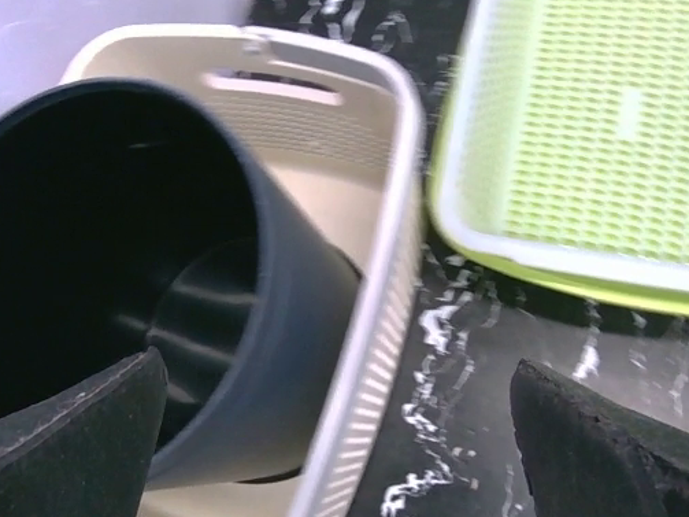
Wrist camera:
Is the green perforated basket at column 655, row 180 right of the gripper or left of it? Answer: Right
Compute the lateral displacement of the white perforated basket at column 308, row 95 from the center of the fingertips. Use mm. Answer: Left 27 millimetres
